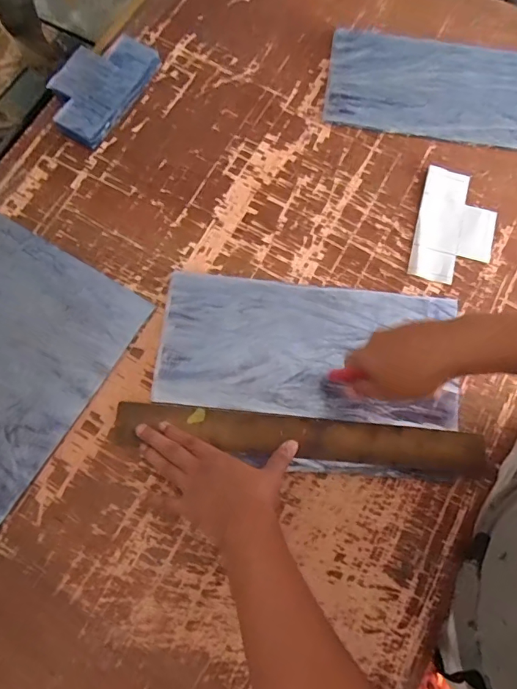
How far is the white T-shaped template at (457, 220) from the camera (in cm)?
63.6
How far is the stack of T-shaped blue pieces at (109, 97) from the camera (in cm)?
67.0
